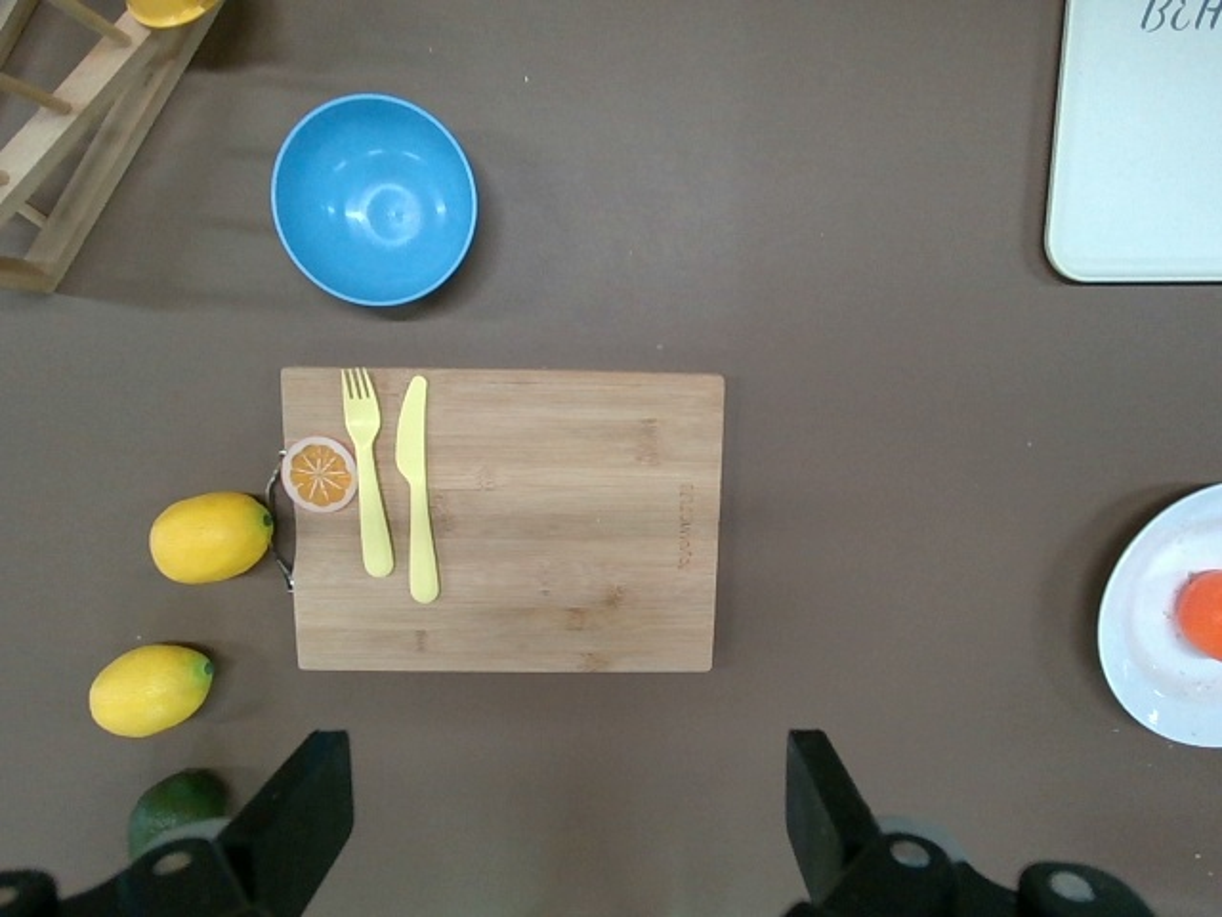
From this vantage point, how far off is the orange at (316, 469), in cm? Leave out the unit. 55.1
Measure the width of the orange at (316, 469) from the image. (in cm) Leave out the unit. 5.4
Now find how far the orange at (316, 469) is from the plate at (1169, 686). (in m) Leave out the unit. 0.721
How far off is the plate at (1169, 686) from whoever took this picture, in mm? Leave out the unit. 622
